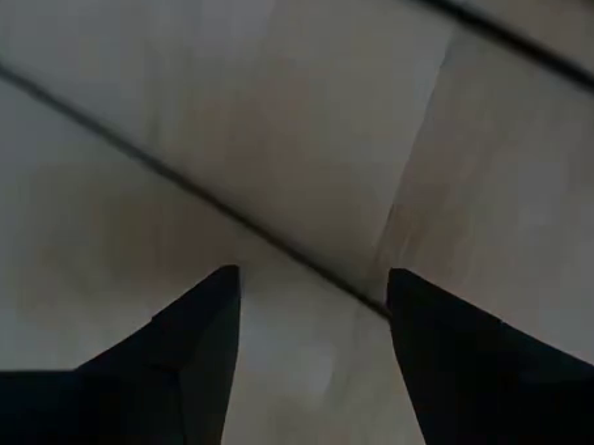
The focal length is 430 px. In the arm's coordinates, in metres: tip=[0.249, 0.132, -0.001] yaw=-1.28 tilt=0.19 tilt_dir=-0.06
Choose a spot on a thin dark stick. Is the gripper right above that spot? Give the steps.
Thin dark stick: at (466, 15)
Where the gripper would land: (309, 278)
Gap right in the image ≈ 0.036 m
Gap up in the image ≈ 0.067 m
Image right, in the arm's axes = (cos(yaw), sin(yaw)) = (cos(-1.28), sin(-1.28)) = (0.287, -0.958)
Image up, in the arm's axes = (-sin(yaw), cos(yaw)) = (0.958, 0.287)
Move = gap right * image right + gap up * image up = 0.036 * (0.287, -0.958) + 0.067 * (0.958, 0.287) = (0.075, -0.015) m
New position = tip + move = (0.249, 0.132) + (0.075, -0.015) = (0.324, 0.117) m
Length of the move = sqrt(0.075^2 + (-0.015)^2) = 0.076 m
Lined up (within 0.02 m)? 0.076 >= 0.02, so no
